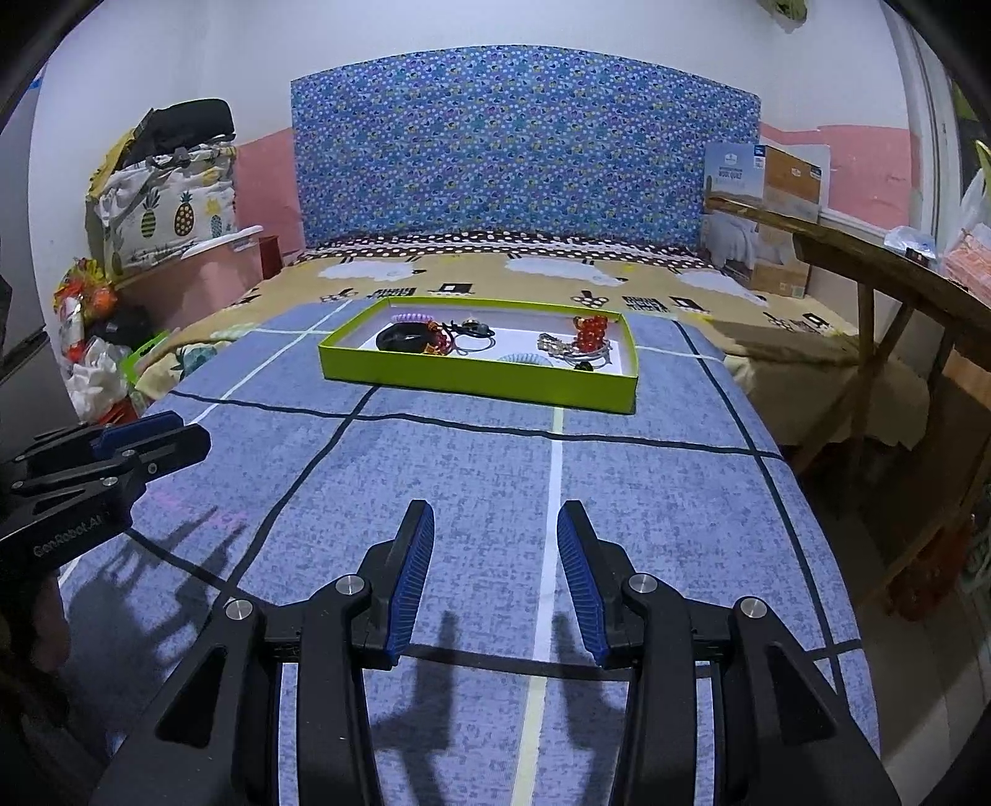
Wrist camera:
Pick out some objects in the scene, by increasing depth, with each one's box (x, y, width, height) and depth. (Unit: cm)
1. bed: [62, 294, 816, 511]; 11.9 cm
2. green shallow box: [318, 297, 321, 117]; 31.1 cm
3. bed: [138, 230, 791, 218]; 54.7 cm
4. pink plastic storage bin: [117, 227, 146, 103]; 81.9 cm
5. cardboard box: [701, 143, 121, 155]; 94.1 cm

